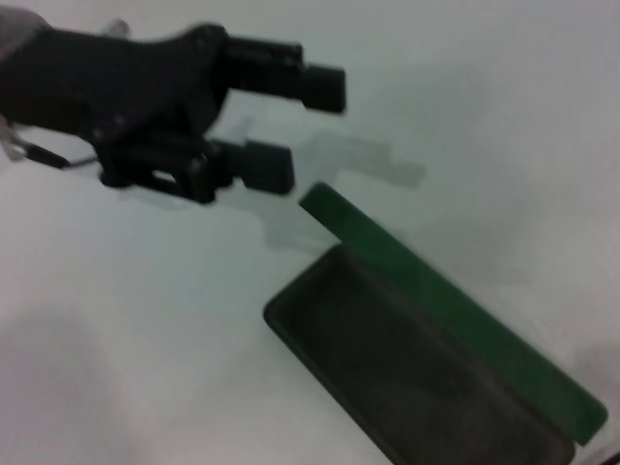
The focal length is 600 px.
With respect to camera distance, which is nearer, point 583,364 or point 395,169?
point 583,364

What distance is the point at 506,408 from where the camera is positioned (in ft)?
0.937

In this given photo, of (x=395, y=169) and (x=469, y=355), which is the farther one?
(x=395, y=169)

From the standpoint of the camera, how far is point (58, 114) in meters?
0.239

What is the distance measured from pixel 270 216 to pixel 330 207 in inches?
3.87

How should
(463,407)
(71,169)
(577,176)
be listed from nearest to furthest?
(463,407) < (577,176) < (71,169)

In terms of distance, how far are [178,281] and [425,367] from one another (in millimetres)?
153

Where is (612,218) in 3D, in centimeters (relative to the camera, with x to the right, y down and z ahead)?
(16.4, -0.8, 32.6)

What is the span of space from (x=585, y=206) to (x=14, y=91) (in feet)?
0.944

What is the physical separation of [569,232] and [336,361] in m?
0.145

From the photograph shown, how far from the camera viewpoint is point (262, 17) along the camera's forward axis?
1.527 feet

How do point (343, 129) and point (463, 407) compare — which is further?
point (343, 129)

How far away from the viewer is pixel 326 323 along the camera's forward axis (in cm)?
32.5

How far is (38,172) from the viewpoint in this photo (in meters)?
0.429

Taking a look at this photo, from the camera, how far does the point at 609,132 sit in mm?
352

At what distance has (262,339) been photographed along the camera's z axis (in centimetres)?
33.0

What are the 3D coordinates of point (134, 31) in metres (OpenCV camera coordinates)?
(-0.141, -0.162, 0.488)

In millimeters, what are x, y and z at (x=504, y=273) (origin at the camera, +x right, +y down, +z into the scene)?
(105, 22, 322)

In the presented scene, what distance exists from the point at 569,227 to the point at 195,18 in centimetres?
32.4

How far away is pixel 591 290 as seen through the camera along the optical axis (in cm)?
30.8

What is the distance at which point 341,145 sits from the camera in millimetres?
388

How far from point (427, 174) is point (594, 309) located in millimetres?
120

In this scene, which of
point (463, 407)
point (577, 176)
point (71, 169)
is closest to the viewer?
point (463, 407)
